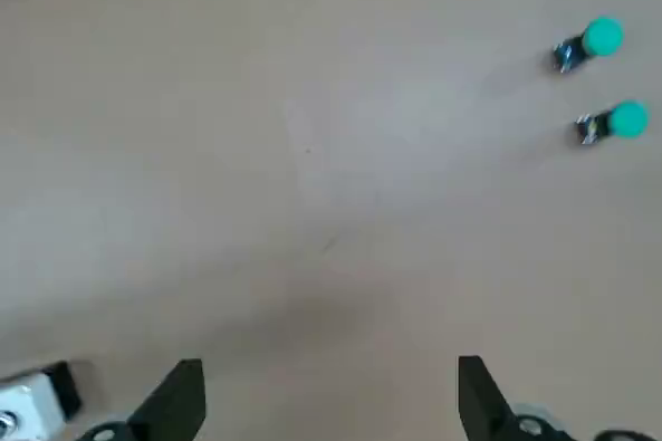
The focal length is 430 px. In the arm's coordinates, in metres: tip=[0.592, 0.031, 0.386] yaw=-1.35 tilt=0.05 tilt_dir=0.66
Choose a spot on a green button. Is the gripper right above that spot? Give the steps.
Green button: pixel (604, 32)
Going straight down, the gripper lands at: (360, 232)
Offset right in the picture: about 0.249 m
Offset up in the picture: about 0.210 m
Picture right, in the arm's axes = (cos(yaw), sin(yaw)) = (cos(-1.35), sin(-1.35)) = (0.219, -0.976)
Picture up, in the arm's axes = (-sin(yaw), cos(yaw)) = (0.976, 0.219)
Move = offset right * picture right + offset up * picture up = 0.249 * (0.219, -0.976) + 0.210 * (0.976, 0.219) = (0.259, -0.197) m
New position = tip + move = (0.592, 0.031) + (0.259, -0.197) = (0.851, -0.166) m
Length of the move = sqrt(0.259^2 + (-0.197)^2) = 0.325 m
Lined up (within 0.02 m)? 0.325 >= 0.02, so no
